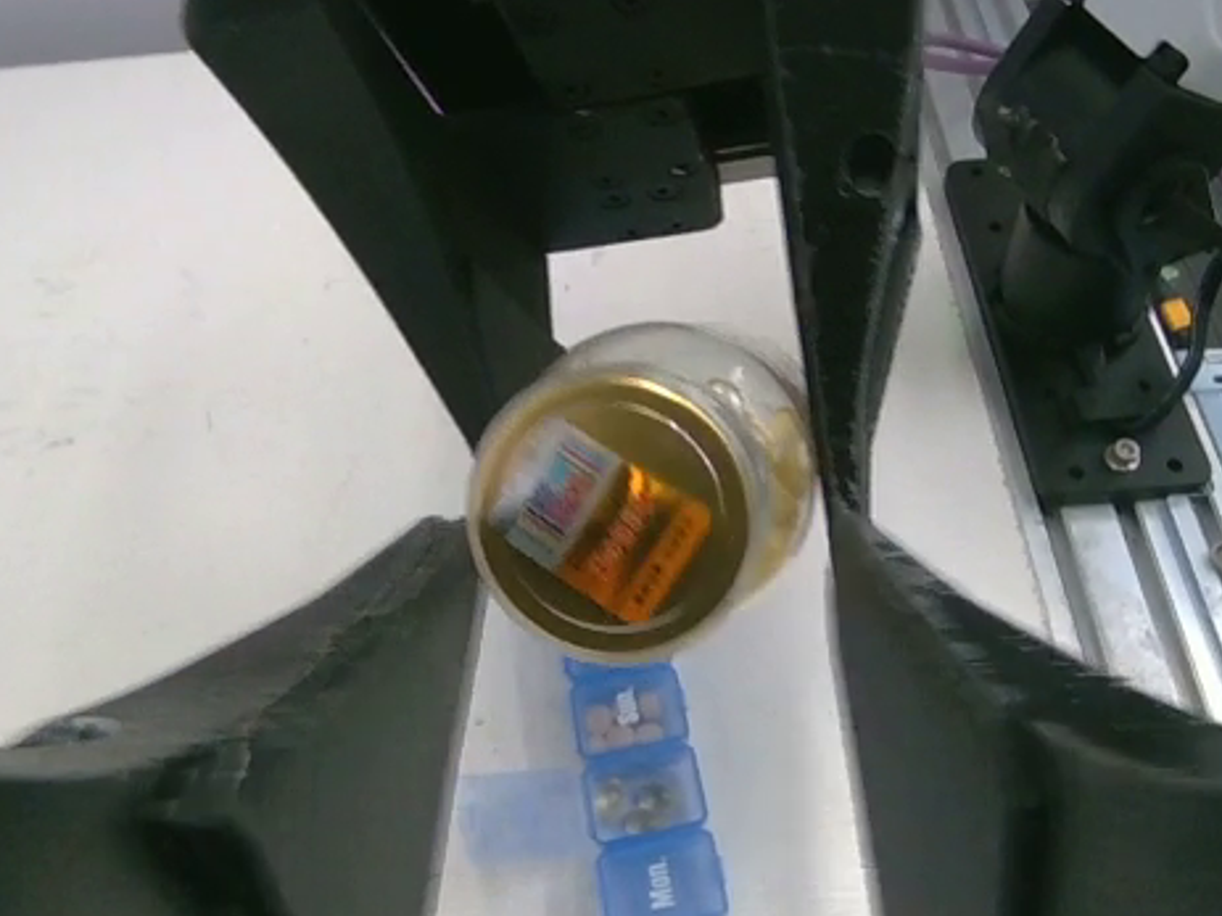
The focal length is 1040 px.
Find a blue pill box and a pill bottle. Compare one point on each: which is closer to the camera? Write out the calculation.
Blue pill box: at (658, 883), depth ~ 32.3 cm
Pill bottle: at (640, 489), depth ~ 13.4 cm
Compare the depths: 13.4 < 32.3
Closer: pill bottle
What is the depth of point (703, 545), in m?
0.13
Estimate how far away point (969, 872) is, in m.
0.07
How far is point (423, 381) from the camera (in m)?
0.47
